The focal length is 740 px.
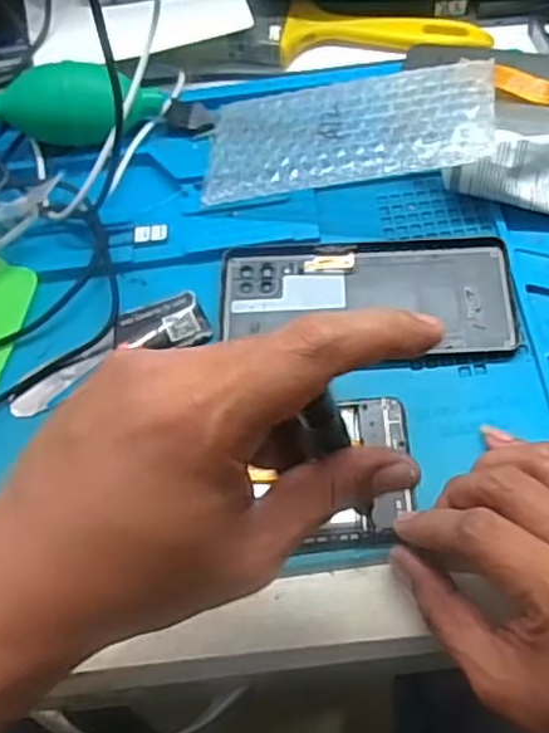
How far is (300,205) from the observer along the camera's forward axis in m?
0.445

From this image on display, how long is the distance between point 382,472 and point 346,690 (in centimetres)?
83.6

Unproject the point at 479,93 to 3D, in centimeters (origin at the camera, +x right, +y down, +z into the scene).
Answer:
(11.7, -15.6, 41.3)

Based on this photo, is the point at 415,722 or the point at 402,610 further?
the point at 415,722

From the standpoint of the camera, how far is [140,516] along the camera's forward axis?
221 millimetres

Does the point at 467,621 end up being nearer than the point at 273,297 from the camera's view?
Yes

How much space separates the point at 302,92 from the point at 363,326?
288 mm

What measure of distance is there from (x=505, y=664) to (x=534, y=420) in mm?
125

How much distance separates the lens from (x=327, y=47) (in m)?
0.516

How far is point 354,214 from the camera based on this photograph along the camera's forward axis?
1.453 ft

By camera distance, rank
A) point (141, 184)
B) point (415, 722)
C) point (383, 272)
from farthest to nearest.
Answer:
point (415, 722) → point (141, 184) → point (383, 272)

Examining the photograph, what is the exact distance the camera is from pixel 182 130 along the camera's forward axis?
0.492 meters

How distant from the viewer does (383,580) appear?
0.345 metres

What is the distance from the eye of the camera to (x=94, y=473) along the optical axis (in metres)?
0.229

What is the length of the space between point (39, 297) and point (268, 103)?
0.607ft

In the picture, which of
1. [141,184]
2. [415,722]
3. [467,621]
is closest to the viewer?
[467,621]

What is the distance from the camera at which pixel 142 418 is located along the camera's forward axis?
22.5cm

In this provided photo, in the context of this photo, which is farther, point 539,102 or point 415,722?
point 415,722

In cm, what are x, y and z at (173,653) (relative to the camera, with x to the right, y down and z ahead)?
(-4.4, 12.9, 34.3)

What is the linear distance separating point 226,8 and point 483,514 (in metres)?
0.388

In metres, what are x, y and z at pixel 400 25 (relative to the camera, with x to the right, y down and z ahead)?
(0.086, -0.232, 0.497)

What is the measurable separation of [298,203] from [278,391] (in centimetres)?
24.6

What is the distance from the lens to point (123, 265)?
0.440 m
